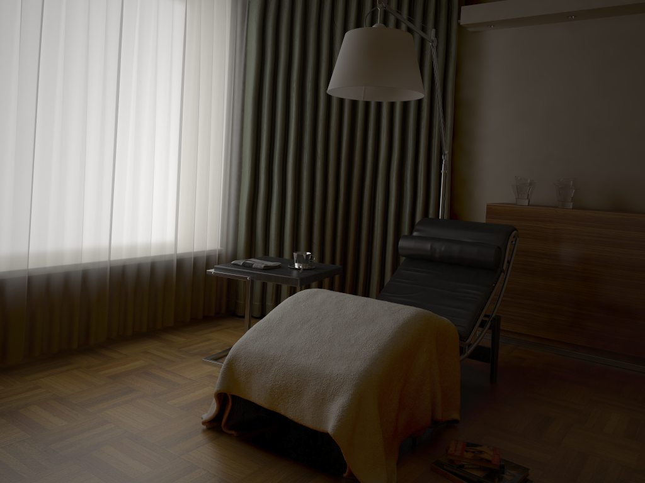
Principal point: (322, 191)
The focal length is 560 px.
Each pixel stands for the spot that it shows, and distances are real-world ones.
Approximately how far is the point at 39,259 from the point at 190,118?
4.08 ft

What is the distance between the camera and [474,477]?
1865 millimetres

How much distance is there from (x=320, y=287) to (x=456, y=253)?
4.28 ft

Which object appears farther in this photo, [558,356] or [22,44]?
[558,356]

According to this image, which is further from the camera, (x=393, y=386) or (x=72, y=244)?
(x=72, y=244)

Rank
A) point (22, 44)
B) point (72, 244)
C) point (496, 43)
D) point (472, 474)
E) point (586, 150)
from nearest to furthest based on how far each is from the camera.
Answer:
point (472, 474) < point (22, 44) < point (72, 244) < point (586, 150) < point (496, 43)

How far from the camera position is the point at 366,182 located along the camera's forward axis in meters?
4.03

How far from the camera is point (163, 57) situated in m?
3.34

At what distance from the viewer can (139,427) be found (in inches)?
85.5

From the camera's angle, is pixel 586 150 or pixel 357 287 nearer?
pixel 586 150

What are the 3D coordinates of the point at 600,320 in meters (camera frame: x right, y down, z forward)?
(1.64, 0.76, 3.28)

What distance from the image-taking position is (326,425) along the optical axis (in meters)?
1.81

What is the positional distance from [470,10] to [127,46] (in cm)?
236

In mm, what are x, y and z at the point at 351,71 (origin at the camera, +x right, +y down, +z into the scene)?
(124, -520, 2402)

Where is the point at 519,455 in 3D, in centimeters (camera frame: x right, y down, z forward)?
(75, 100, 211)

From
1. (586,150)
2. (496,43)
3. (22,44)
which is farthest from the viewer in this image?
(496,43)

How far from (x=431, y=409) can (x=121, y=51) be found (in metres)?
2.44

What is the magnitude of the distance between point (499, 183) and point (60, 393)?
3.09m

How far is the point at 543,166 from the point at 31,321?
3312 mm

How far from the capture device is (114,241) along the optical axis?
3.15 m

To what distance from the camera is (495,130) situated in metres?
4.10

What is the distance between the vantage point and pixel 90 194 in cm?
301

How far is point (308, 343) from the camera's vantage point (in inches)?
80.8
